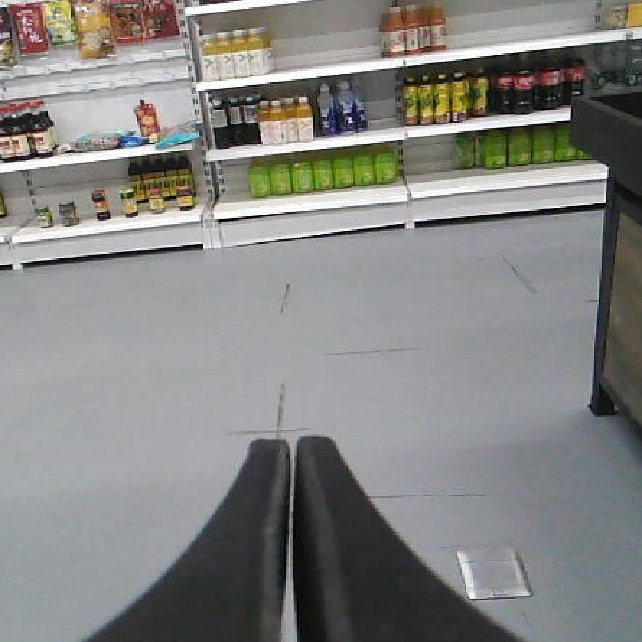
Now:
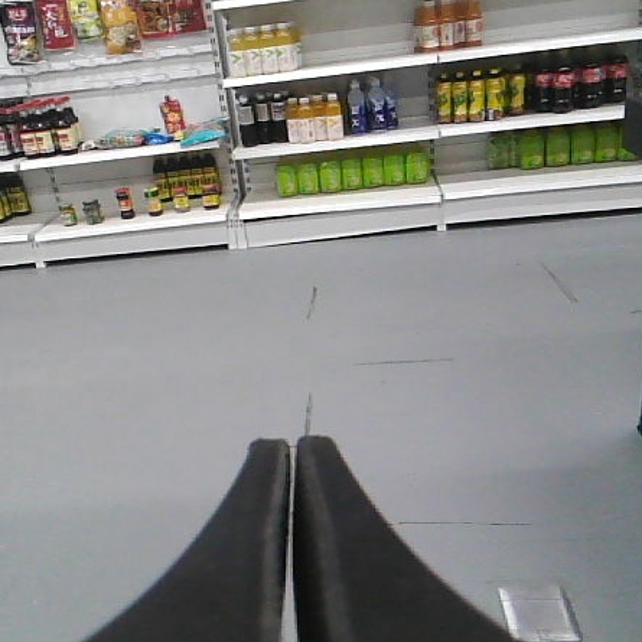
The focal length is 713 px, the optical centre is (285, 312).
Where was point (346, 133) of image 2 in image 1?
[317, 135]
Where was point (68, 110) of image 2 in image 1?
[44, 114]
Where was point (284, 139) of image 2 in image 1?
[257, 141]
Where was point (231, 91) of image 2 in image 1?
[204, 95]
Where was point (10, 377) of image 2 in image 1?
out of view
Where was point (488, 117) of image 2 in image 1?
[453, 119]
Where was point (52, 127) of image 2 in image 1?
[28, 131]
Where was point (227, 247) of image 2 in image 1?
[202, 247]
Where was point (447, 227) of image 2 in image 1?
[415, 224]
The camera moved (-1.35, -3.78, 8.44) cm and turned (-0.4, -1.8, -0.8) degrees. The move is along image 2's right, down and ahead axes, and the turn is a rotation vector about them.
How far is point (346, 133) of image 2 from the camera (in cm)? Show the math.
Match in image 1: (317, 135)
Lens distortion: small
Without the rotation = (317, 135) rotated by (0.4, 1.8, 0.8) degrees = (342, 130)
Parallax in x = 342 - 346 = -4 px, too small to triangulate
Estimated depth ~ 311.9 cm
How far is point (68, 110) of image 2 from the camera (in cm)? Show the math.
Match in image 1: (44, 114)
Lens distortion: small
Without the rotation = (44, 114) rotated by (0.4, 1.8, 0.8) degrees = (71, 107)
Parallax in x = 71 - 68 = 3 px, too small to triangulate
Estimated depth ~ 323.5 cm
